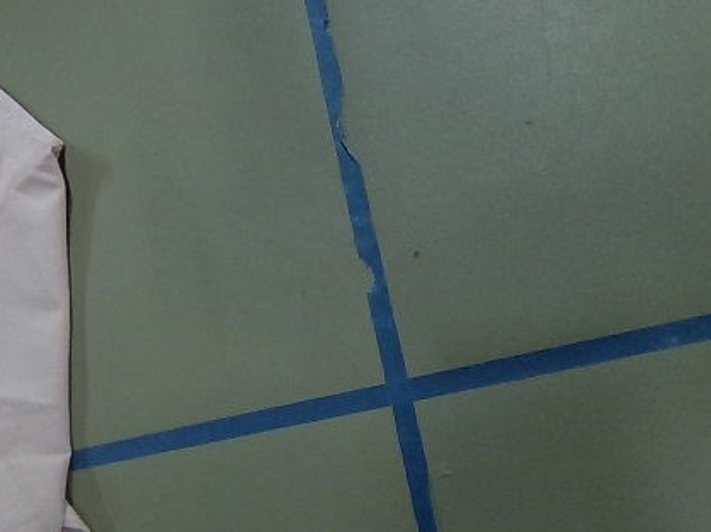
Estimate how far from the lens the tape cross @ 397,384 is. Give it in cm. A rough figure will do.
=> 35 centimeters
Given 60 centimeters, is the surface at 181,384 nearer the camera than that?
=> yes
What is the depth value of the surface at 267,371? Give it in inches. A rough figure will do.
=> 14 inches
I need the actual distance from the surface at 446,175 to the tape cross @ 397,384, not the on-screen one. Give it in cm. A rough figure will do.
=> 10 centimeters
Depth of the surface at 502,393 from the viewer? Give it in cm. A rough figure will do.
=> 34 centimeters
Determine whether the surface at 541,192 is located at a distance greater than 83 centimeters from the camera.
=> no
